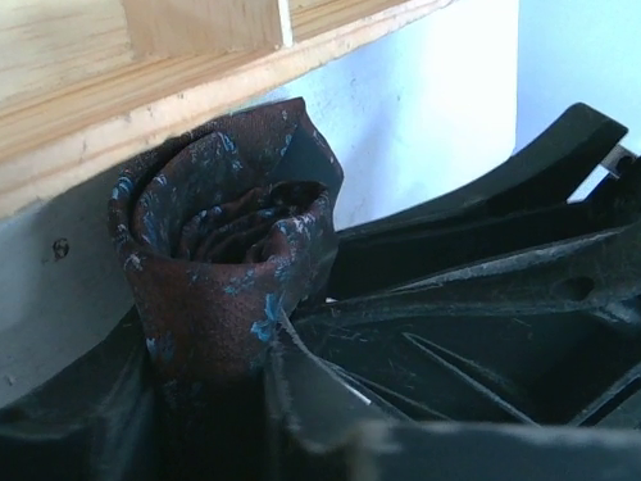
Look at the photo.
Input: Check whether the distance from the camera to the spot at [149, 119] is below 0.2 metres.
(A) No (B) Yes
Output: B
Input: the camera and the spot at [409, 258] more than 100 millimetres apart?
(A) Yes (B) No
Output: A
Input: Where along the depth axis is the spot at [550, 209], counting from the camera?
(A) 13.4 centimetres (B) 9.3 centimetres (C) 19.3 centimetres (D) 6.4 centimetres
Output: C
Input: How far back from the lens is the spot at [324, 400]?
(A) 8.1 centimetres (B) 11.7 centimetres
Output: A
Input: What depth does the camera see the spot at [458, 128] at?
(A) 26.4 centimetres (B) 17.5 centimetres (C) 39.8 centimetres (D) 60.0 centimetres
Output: C
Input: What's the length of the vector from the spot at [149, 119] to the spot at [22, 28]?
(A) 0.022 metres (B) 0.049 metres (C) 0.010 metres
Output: B
